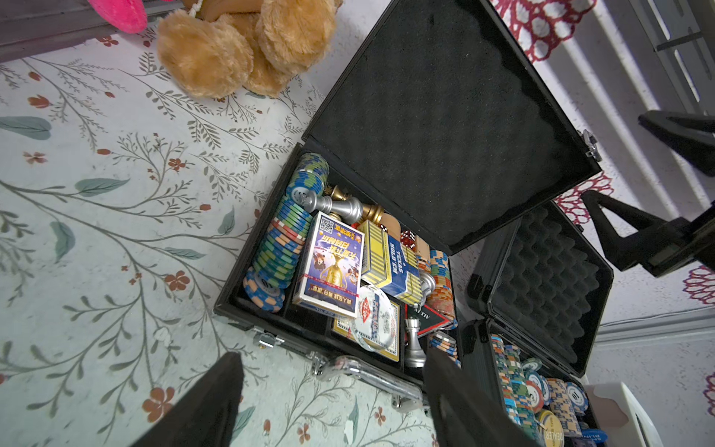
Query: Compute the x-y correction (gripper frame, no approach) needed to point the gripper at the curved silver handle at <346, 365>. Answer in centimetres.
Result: Go 0.5 centimetres right and 9.0 centimetres down.
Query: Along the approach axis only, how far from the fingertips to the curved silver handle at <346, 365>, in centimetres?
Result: Roughly 6.2 centimetres ahead of the tips.
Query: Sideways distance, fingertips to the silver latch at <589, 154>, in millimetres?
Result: Around 278 millimetres right.
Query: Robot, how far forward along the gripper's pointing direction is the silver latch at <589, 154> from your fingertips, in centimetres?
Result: Roughly 21.6 centimetres ahead of the tips.
